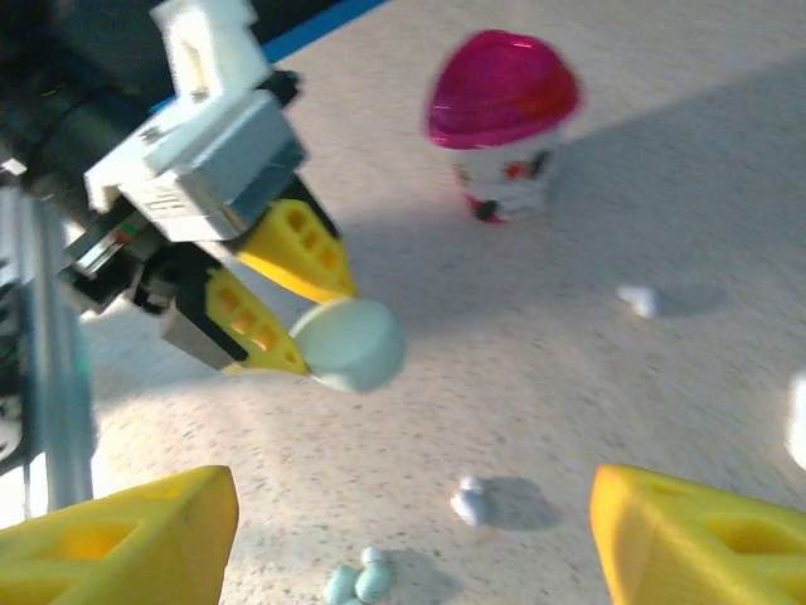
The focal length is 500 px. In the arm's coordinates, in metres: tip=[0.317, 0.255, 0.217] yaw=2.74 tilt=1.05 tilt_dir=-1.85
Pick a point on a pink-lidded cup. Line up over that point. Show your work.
Pink-lidded cup: pixel (504, 114)
Spot straight below the gripper: (494, 577)
Error right in the picture ≈ 0.040 m
Error up in the picture ≈ 0.240 m
Picture right, in the arm's axes = (cos(yaw), sin(yaw)) = (cos(2.74), sin(2.74)) = (-0.920, 0.391)
Picture up, in the arm's axes = (-sin(yaw), cos(yaw)) = (-0.391, -0.920)
Move = error right · picture right + error up · picture up = 0.040 · (-0.920, 0.391) + 0.240 · (-0.391, -0.920) = (-0.131, -0.205) m
Goal = tip + move = (0.317, 0.255) + (-0.131, -0.205) = (0.186, 0.050) m
Length of the move = √((-0.131)² + (-0.205)²) = 0.243 m
Lined up already (within 0.02 m)? 0.243 ≥ 0.02, so no
